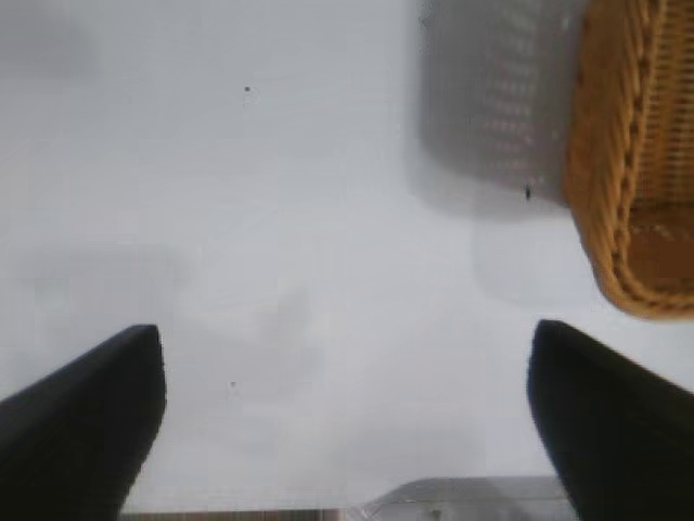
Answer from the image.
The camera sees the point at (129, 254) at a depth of 31.0 cm.
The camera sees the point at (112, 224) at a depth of 30.4 cm.
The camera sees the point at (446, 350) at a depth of 34.7 cm.
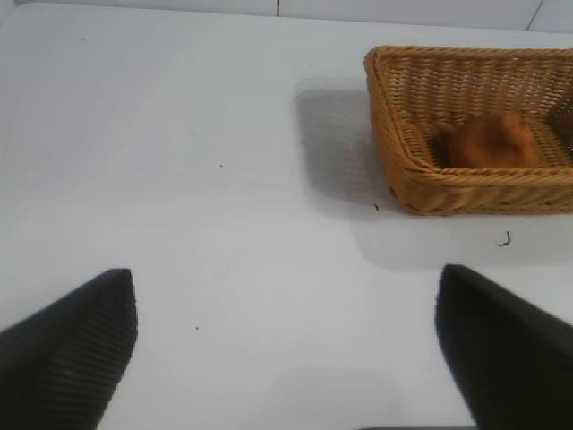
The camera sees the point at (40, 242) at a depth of 41.3 cm.
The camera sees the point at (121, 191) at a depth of 45.7 cm.
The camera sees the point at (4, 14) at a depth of 61.8 cm.
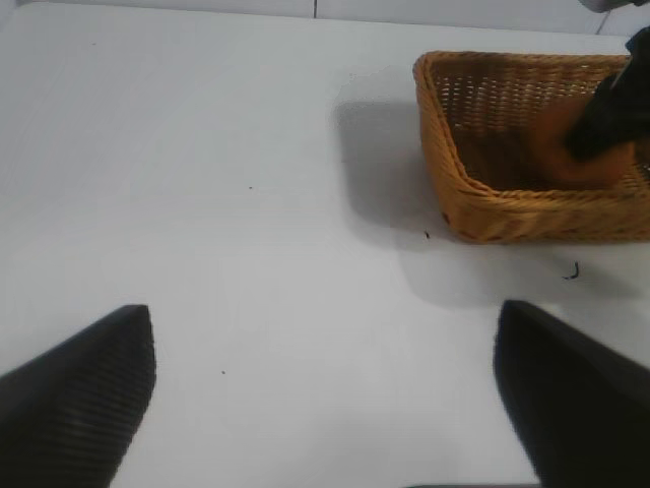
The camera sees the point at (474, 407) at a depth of 37.7 cm.
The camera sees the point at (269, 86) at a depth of 58.5 cm.
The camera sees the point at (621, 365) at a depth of 8.9 cm.
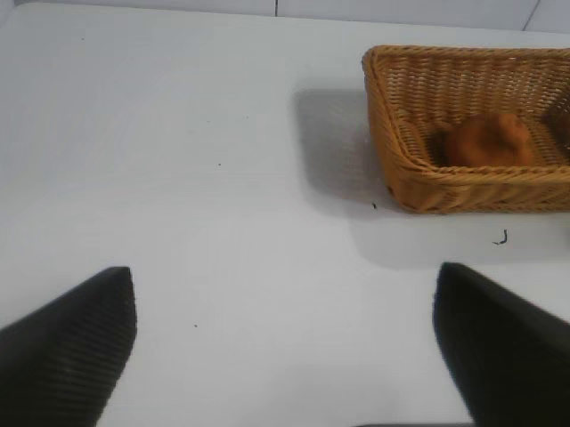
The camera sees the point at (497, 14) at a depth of 69.7 cm.
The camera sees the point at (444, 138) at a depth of 53.2 cm.
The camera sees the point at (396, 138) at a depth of 40.8 cm.
